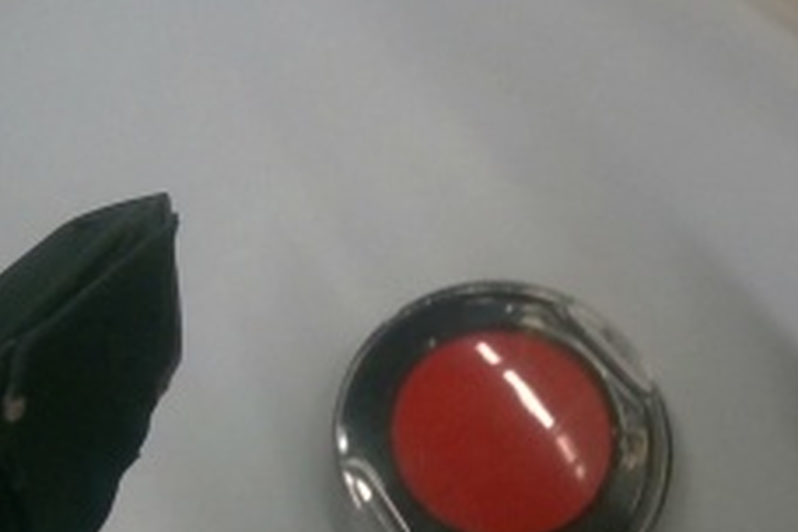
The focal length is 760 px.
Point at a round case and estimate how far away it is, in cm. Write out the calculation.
Pixel: (509, 442)
Endpoints: (337, 446), (670, 446)
Span in pixels = 670 - 337 = 333 px
Actual span ~ 6.1 cm
Distance = focal length * actual span / span in pixels = 760 * 6.1 / 333 = 13.9 cm
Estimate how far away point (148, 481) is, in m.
0.143
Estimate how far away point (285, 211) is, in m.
0.184
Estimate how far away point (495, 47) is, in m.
0.222
